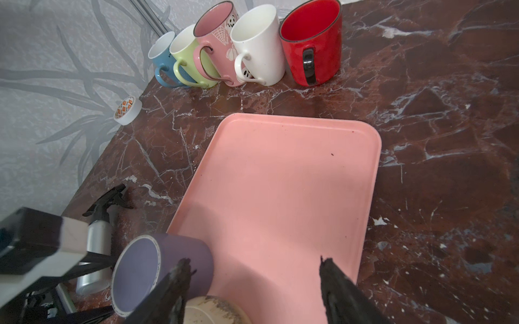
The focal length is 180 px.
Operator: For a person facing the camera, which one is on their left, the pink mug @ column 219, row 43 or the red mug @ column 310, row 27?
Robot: the red mug
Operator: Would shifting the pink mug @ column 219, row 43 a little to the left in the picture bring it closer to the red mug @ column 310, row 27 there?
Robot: no
